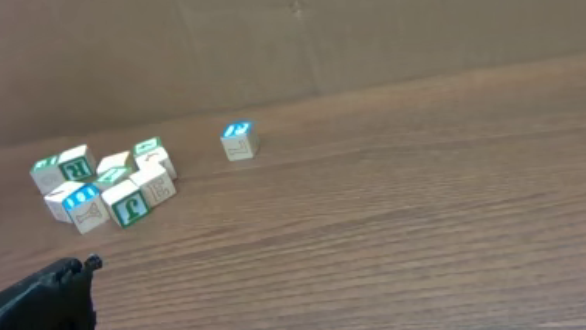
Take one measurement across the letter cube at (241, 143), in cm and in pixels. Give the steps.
Actual size ≈ 4.0 cm
Edge pixels: (234, 122), (246, 158)
Size in pixels = sqrt((246 - 234)^2 + (158 - 122)^2) = 38 px
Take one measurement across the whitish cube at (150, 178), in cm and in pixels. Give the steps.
Actual size ≈ 4.1 cm
Edge pixels: (142, 167), (165, 200)
Size in pixels = sqrt((165 - 142)^2 + (200 - 167)^2) = 40 px
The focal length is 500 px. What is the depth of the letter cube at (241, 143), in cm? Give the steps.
Distance = focal length * actual size / size in pixels = 500 * 4.0 / 38 = 52.6 cm
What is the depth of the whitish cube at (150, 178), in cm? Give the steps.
Distance = focal length * actual size / size in pixels = 500 * 4.1 / 40 = 51.2 cm
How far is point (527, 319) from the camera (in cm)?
29.1
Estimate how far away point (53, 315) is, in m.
0.080
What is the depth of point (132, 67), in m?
0.685
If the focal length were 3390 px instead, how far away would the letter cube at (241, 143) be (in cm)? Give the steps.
Distance = focal length * actual size / size in pixels = 3390 * 4.0 / 38 = 356.8 cm
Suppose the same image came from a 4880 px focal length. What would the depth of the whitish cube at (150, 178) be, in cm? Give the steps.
Distance = focal length * actual size / size in pixels = 4880 * 4.1 / 40 = 500.2 cm
